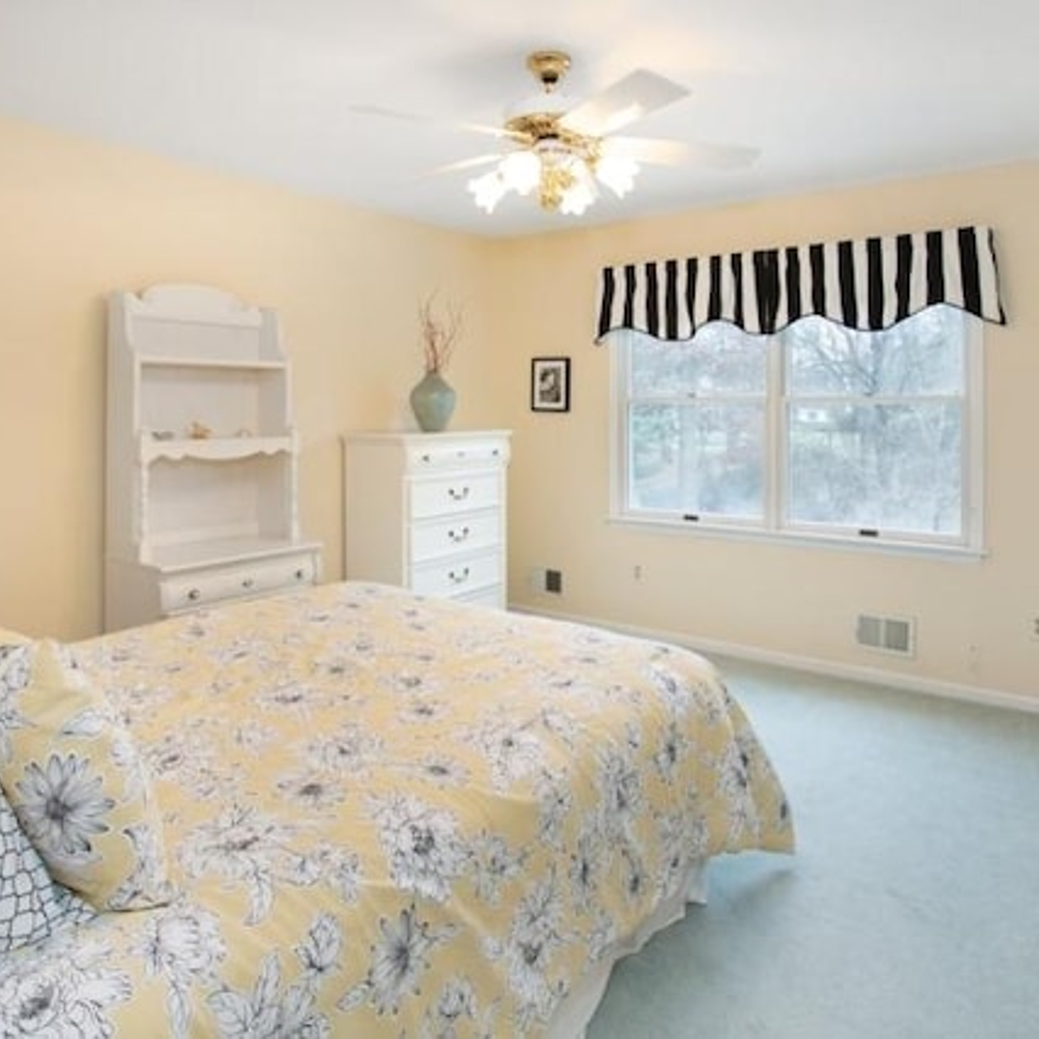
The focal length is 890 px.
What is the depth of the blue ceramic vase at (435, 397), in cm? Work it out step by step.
Edges: (432, 370), (432, 432)
Actual size: about 33.2 cm
Size in the image = 432 - 370 = 62 px
Depth = focal length * actual size / size in the image = 890 * 33.2 / 62 = 476.6 cm
